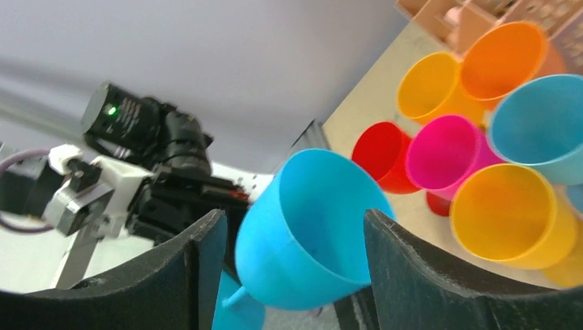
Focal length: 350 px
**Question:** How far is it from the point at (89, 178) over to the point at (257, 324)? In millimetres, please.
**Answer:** 181

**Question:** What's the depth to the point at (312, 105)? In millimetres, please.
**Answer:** 881

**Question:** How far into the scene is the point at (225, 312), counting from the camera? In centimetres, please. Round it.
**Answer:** 28

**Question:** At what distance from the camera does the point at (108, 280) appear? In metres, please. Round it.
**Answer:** 0.07

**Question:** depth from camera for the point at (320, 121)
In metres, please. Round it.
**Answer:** 0.92

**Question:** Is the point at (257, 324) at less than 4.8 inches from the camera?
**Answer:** No.

